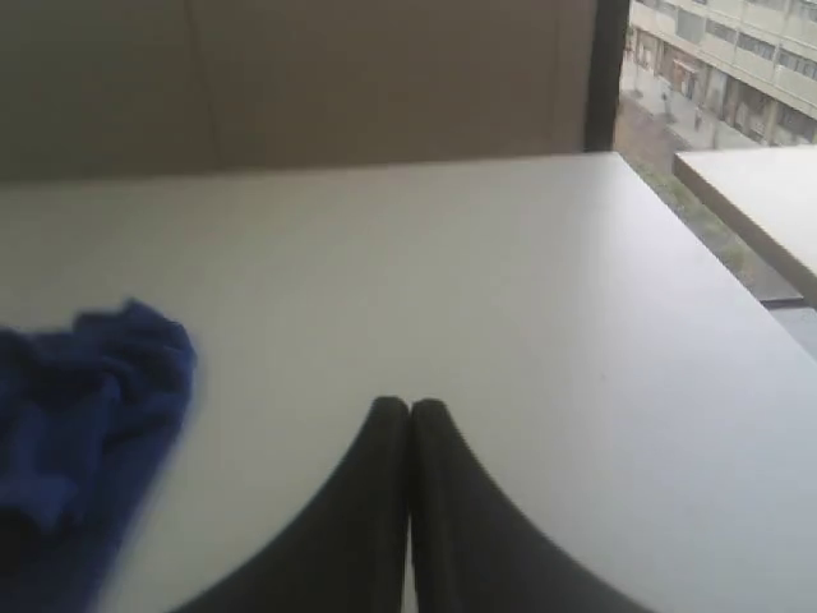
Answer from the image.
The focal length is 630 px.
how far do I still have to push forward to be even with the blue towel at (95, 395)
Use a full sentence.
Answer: Along where the gripper points, the separation between its tips and the blue towel at (95, 395) is 23.0 cm.
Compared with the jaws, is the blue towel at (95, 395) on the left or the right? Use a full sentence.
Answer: To line up with the blue towel at (95, 395), the gripper must shift left.
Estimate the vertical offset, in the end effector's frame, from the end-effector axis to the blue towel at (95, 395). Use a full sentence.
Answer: For the arm to point straight at the blue towel at (95, 395), its up/down shift in the gripper's own frame is 12.3 cm down.
